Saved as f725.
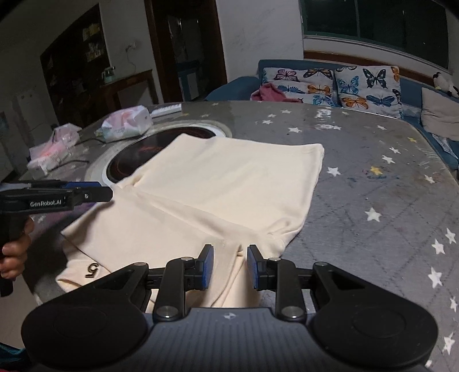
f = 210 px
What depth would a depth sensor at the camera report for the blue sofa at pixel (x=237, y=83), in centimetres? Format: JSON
{"value_cm": 147.5}
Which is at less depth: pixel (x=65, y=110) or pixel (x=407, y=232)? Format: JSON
{"value": "pixel (x=407, y=232)"}
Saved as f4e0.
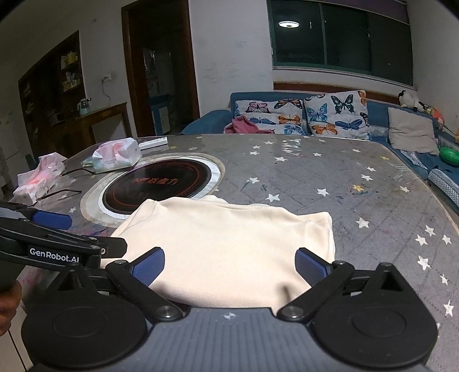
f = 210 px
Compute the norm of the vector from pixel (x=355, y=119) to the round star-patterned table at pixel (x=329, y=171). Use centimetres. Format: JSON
{"value_cm": 161.0}
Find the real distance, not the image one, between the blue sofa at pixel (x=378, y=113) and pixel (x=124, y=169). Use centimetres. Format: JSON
{"value_cm": 211.7}
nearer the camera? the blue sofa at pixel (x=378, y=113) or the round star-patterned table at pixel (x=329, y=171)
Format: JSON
{"value": "round star-patterned table"}
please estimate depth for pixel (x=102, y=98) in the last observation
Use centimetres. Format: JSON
{"value_cm": 217.5}
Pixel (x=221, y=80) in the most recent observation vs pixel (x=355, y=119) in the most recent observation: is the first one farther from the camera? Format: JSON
{"value": true}
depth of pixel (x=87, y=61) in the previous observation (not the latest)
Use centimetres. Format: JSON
{"value_cm": 231.0}
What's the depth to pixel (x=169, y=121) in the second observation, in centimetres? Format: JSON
{"value_cm": 345.4}
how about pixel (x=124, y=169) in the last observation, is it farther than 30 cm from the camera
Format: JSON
{"value": true}
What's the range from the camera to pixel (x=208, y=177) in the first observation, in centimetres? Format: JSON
{"value_cm": 29.5}
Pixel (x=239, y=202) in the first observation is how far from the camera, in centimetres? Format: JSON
{"value_cm": 24.6}
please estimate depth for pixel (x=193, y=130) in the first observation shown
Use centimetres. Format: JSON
{"value_cm": 47.0}
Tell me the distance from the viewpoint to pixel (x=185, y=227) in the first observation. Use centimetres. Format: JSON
{"value_cm": 21.6}
